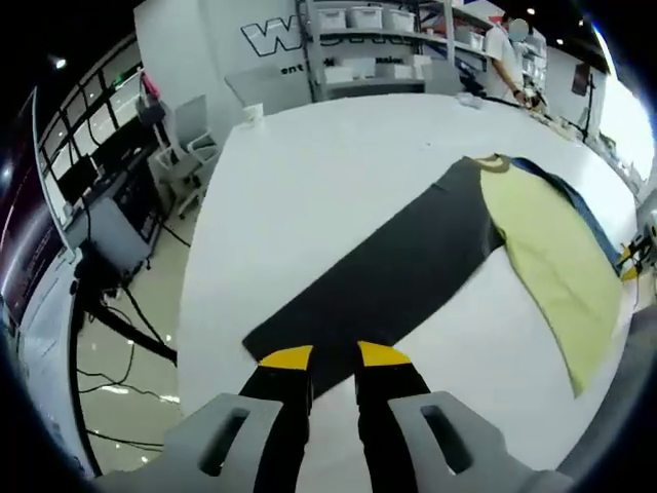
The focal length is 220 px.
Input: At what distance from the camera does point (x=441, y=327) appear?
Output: About 17.9 cm
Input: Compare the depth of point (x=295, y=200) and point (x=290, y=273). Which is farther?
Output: Point (x=295, y=200)
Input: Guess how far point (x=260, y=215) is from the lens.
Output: About 31.9 cm
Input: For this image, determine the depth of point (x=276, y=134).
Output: About 57.0 cm
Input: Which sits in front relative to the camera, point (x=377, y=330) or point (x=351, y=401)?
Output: Point (x=351, y=401)
